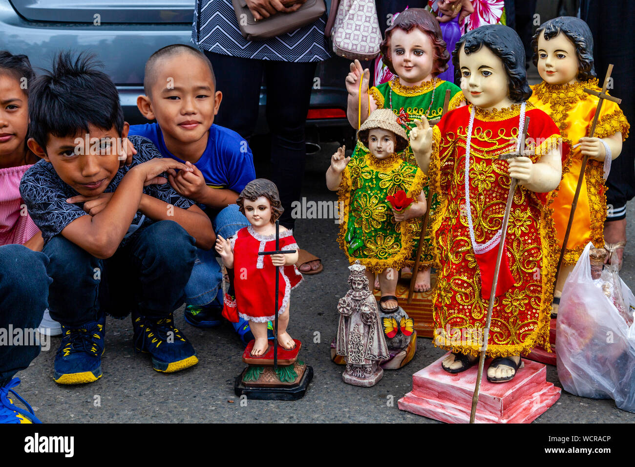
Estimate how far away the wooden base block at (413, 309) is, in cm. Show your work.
Endpoints: (375, 287), (432, 337)
Real size ≈ 32.6 cm
Size in the image = sqrt((432 - 375)^2 + (337 - 287)^2) = 76 px
Focal length ≈ 710 px
Depth = focal length * real size / size in the image = 710 * 32.6 / 76 = 304.6 cm
